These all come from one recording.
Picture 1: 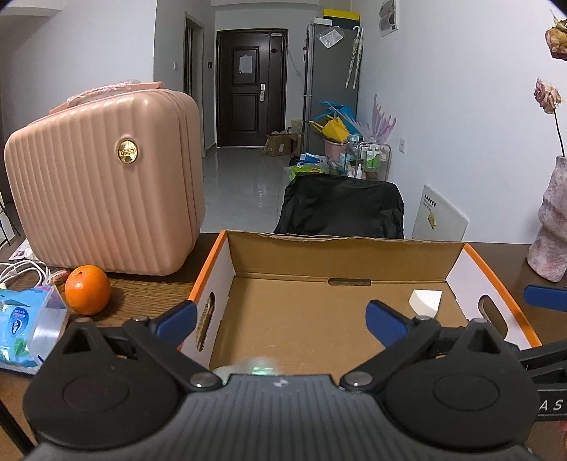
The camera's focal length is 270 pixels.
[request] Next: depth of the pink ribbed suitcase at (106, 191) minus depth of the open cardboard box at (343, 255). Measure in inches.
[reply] Approximately -2.8in.
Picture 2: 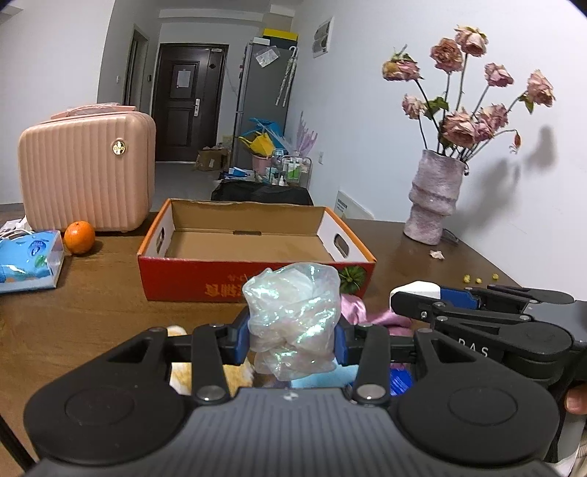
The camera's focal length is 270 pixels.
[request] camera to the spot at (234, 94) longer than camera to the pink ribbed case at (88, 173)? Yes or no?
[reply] Yes.
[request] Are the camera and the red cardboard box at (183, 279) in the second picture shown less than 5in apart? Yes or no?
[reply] No.
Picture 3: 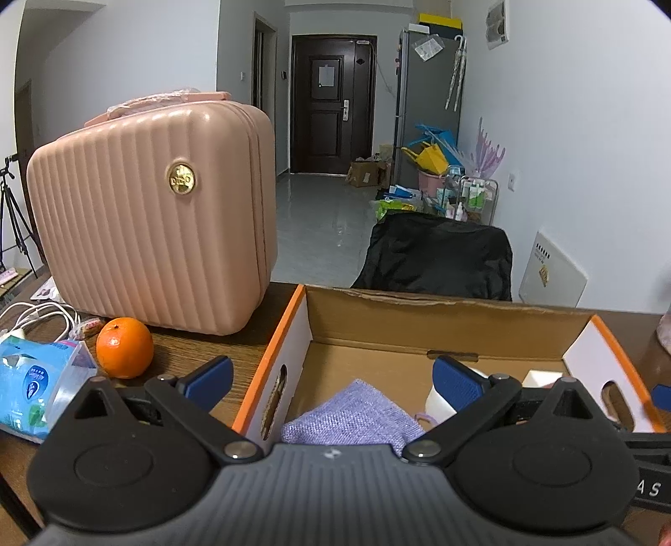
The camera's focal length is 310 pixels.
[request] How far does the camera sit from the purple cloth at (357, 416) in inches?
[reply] Approximately 8.0in.
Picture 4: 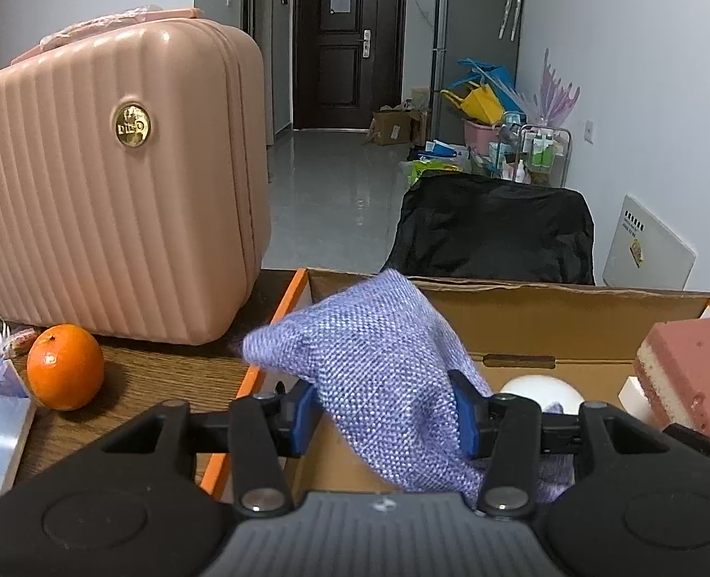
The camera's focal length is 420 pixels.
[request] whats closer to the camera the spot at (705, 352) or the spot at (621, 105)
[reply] The spot at (705, 352).
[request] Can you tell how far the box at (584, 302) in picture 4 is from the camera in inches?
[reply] Approximately 10.4in.
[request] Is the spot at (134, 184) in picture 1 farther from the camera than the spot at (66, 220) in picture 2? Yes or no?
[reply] No.
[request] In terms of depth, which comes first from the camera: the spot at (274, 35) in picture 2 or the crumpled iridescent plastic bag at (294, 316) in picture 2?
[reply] The crumpled iridescent plastic bag at (294, 316) in picture 2.
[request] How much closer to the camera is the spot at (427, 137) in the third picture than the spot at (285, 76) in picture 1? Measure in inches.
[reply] 59.8in.
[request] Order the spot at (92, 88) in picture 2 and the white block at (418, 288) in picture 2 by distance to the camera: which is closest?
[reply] The white block at (418, 288) in picture 2.
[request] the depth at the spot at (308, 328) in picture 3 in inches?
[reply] Approximately 12.5in.
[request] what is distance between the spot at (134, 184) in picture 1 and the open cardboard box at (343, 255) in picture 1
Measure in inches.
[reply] Approximately 10.2in.
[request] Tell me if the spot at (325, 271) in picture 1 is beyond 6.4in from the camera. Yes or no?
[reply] Yes.
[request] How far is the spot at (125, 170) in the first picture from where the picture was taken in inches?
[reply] Approximately 9.5in.
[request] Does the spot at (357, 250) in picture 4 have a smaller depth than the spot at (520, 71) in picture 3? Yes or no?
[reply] No.
